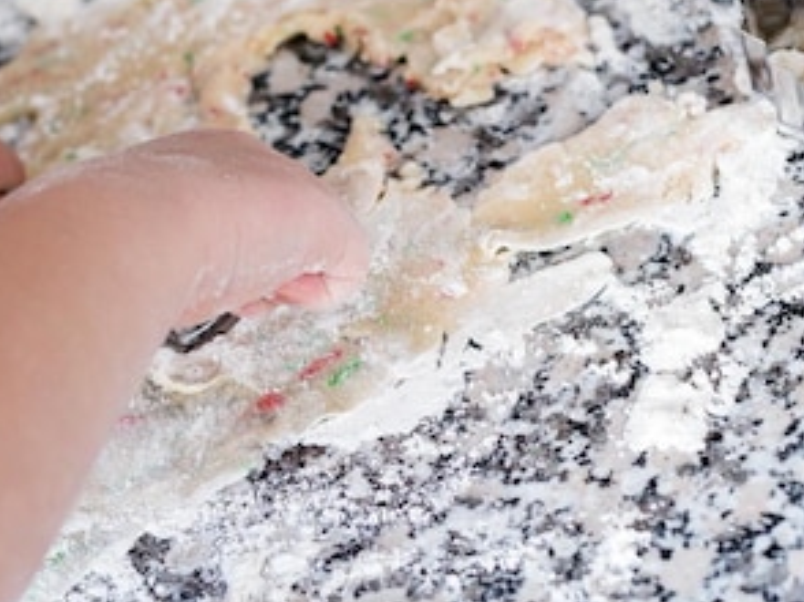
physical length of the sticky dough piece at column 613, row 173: 9.0 cm
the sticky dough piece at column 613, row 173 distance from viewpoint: 89.5 cm
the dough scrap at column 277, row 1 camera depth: 102.7 cm
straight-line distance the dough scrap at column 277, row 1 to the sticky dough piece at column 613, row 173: 17.9 cm
